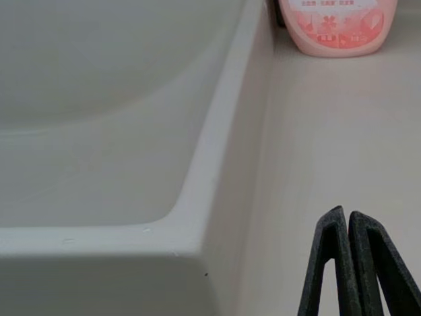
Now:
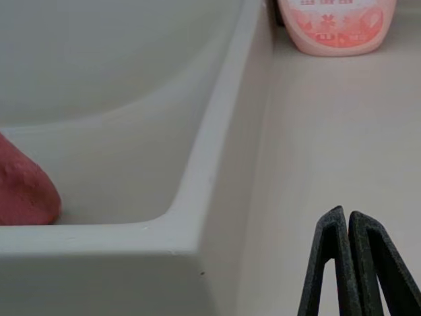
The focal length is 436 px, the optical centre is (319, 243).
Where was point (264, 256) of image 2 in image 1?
[265, 257]
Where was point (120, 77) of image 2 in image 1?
[121, 77]
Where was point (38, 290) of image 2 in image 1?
[40, 291]
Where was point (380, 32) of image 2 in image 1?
[381, 33]
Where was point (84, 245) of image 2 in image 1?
[86, 246]
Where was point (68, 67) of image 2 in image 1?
[68, 67]
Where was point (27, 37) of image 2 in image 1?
[28, 38]
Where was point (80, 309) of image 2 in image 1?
[82, 310]
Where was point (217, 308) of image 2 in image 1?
[219, 309]
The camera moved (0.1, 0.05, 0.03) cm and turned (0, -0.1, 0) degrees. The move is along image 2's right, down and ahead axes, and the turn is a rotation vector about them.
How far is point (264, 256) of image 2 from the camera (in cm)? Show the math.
Same point in image 1: (265, 257)
Lens distortion: small
Corrected for the turn = (265, 257) rotated by (0, 0.1, 0) degrees = (266, 257)
Disparity in x = 266 - 264 = 2 px, too small to triangulate
Estimated depth ≈ 23.8 cm
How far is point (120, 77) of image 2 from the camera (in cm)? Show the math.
Same point in image 1: (121, 77)
Lens distortion: small
Corrected for the turn = (121, 77) rotated by (0, 0.1, 0) degrees = (122, 77)
Disparity in x = 122 - 120 = 2 px, too small to triangulate
Estimated depth ≈ 41.1 cm
